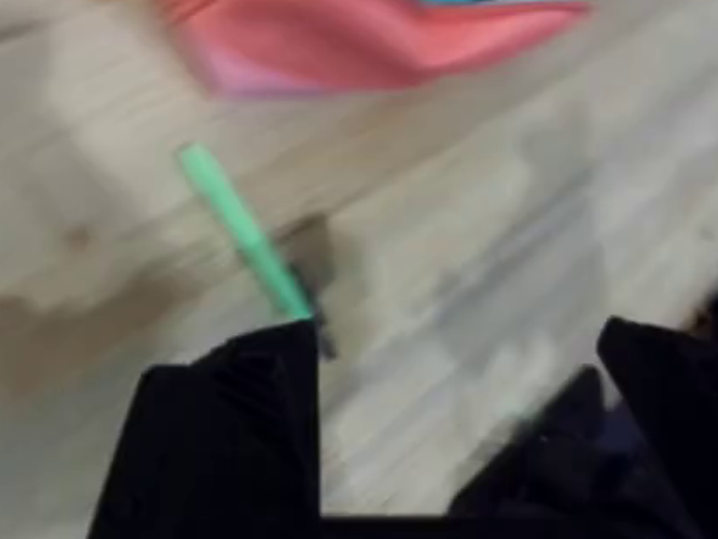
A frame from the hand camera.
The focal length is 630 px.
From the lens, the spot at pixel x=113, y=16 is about 10.6 inches away.
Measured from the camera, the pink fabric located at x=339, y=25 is 10.4 inches away.
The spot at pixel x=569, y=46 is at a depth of 19.8 inches.
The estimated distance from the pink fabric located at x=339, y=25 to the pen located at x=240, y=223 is 4.2 inches.
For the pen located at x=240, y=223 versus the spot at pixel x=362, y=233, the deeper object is the spot at pixel x=362, y=233.
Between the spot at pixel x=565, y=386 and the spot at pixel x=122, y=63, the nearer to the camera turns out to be the spot at pixel x=122, y=63.
